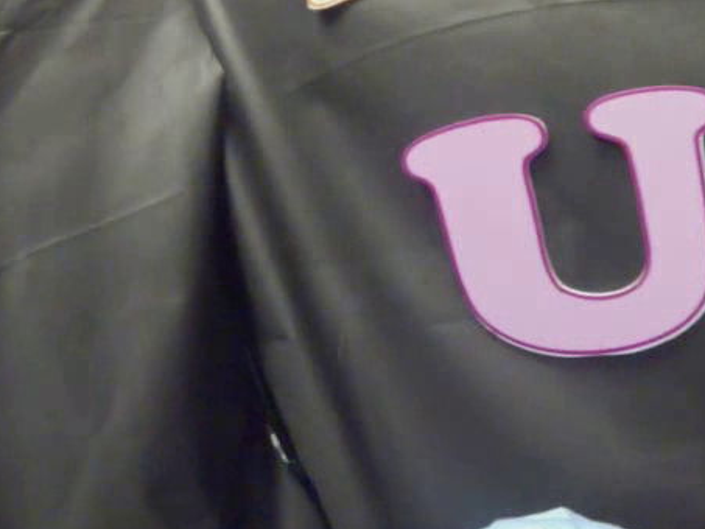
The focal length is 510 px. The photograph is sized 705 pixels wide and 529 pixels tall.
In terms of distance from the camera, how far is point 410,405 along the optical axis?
567mm

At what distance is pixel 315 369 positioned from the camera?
0.611 meters

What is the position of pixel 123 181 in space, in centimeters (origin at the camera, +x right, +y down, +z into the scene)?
(-25.9, -11.9, 52.0)

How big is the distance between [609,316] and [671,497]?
253mm

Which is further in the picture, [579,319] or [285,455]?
[285,455]

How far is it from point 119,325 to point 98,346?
0.033 metres

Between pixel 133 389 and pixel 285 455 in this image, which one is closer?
pixel 133 389

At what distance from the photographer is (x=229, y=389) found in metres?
0.605

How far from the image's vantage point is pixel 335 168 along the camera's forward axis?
1.853 ft

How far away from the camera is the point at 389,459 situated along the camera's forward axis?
0.593 metres

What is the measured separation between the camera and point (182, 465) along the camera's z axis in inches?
20.27

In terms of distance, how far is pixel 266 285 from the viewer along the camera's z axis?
60.9 centimetres

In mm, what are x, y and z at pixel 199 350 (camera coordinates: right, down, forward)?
(-181, 101, 573)

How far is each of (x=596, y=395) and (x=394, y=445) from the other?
0.261m

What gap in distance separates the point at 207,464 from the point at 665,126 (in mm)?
624

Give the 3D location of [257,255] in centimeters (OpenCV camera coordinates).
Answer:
(-11.4, -1.6, 60.7)

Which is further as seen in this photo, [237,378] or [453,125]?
[237,378]

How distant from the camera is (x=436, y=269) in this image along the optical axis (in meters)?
0.530

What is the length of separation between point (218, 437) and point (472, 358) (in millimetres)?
321

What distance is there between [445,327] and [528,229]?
15.0 centimetres

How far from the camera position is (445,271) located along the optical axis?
52.5 centimetres
